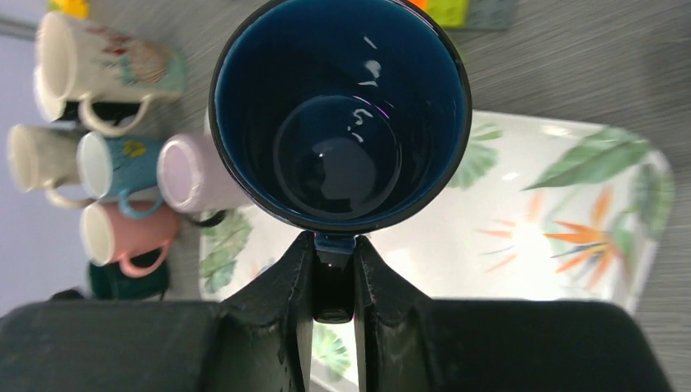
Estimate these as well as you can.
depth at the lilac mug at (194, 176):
35.2 centimetres
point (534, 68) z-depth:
26.5 centimetres
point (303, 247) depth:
12.3 centimetres
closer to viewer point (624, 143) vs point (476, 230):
point (624, 143)
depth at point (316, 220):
11.5 centimetres
